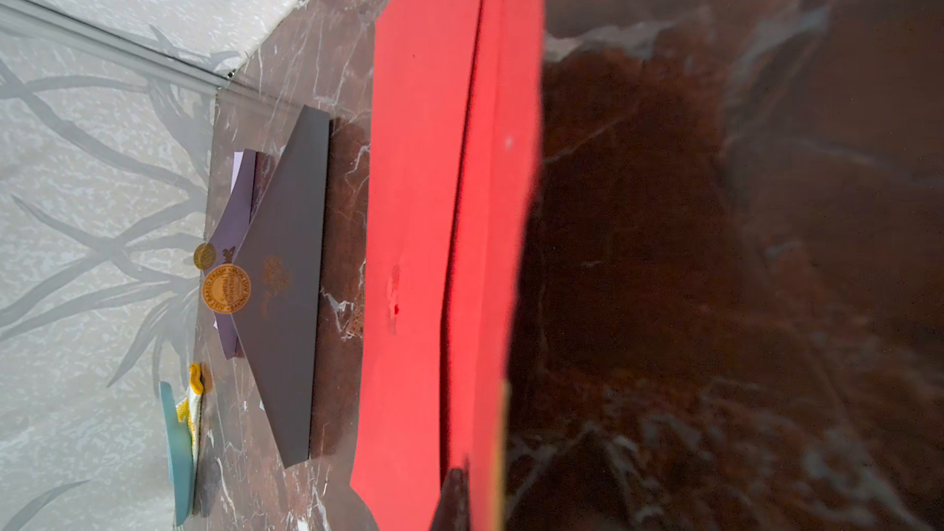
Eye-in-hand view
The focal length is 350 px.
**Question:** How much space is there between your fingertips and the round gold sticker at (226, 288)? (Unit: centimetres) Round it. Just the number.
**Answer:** 17

